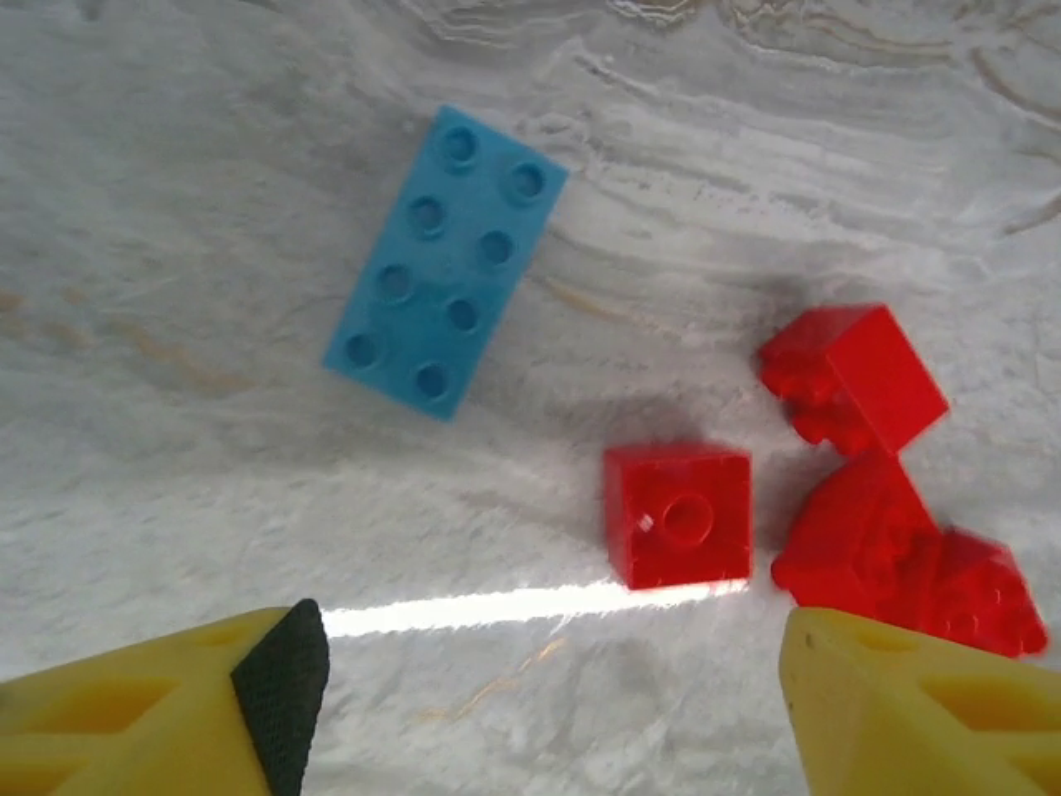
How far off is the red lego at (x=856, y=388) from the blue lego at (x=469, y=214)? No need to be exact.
~4 inches.
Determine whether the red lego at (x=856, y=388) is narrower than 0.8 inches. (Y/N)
N.
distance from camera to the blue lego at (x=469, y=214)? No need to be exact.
~6 inches.
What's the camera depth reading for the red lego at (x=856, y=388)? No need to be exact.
~6 inches.
